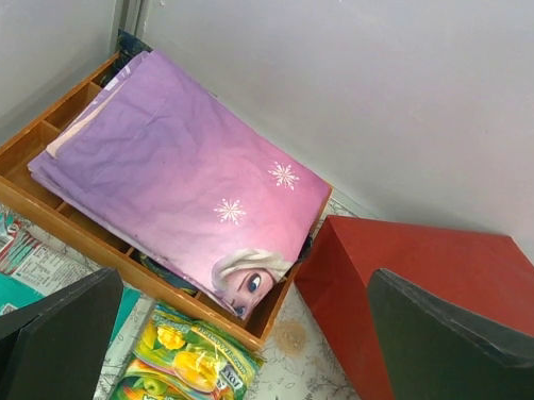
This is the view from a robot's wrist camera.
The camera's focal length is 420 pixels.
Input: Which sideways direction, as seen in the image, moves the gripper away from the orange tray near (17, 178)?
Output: right
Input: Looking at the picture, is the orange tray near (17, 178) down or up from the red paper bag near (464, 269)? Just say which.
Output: up
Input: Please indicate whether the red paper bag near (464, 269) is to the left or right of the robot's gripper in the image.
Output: right
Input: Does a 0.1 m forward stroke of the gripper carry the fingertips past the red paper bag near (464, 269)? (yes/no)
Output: no
